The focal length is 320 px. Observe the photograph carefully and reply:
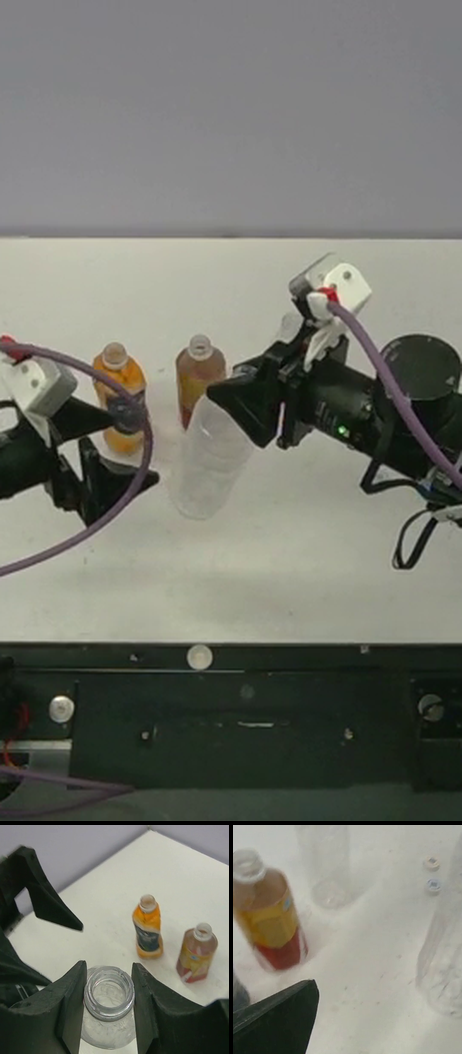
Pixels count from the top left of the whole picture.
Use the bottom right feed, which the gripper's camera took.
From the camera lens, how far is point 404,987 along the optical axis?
0.452m

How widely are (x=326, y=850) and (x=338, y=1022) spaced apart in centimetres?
22.2

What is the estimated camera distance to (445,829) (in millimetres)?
622

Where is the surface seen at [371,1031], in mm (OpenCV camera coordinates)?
(33, 123, 422)

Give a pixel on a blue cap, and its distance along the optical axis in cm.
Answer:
(433, 885), 54.5 cm

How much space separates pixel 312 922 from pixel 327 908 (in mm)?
35

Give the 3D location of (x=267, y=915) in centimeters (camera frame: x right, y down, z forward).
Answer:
(-8.2, -2.5, 36.4)

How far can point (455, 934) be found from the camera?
16.9 cm

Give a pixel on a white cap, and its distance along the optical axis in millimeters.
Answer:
(431,863), 572 millimeters

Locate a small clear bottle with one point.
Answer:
(324, 846)

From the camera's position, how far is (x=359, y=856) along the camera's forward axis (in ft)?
1.907

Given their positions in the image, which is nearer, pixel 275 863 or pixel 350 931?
pixel 350 931

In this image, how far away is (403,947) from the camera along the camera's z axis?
48.5 centimetres

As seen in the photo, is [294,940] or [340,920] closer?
[294,940]

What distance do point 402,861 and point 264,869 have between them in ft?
0.992

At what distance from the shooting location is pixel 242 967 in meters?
0.474

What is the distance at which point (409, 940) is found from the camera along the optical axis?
0.491 meters

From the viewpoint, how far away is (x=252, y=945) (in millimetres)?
416

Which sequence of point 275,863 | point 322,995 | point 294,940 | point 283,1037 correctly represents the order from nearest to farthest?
point 283,1037
point 294,940
point 322,995
point 275,863

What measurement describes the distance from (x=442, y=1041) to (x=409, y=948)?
0.496 ft
